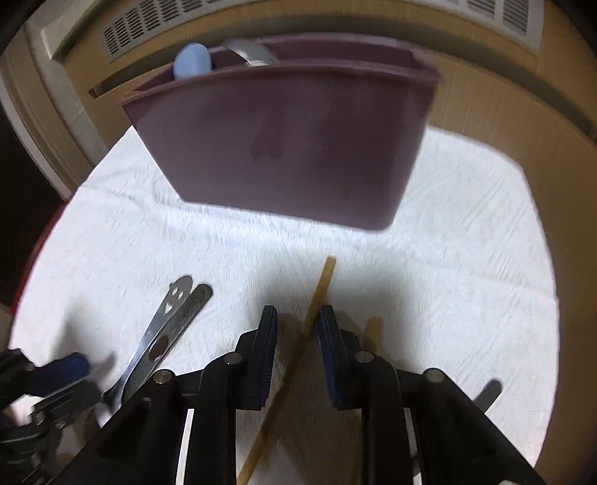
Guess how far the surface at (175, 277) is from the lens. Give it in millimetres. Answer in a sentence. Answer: From where the picture was taken, the surface at (175, 277) is about 149 mm away.
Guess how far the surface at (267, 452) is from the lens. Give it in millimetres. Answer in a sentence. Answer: From where the picture was taken, the surface at (267, 452) is about 87 mm away.
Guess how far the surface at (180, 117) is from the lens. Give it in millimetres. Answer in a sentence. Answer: From where the picture was taken, the surface at (180, 117) is about 108 mm away.
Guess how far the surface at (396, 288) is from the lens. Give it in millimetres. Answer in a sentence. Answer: From where the picture was taken, the surface at (396, 288) is about 130 mm away.
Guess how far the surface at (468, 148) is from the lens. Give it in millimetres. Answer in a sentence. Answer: From where the picture was taken, the surface at (468, 148) is about 193 mm away.
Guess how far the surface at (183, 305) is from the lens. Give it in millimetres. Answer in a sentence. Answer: From where the picture was taken, the surface at (183, 305) is about 137 mm away.
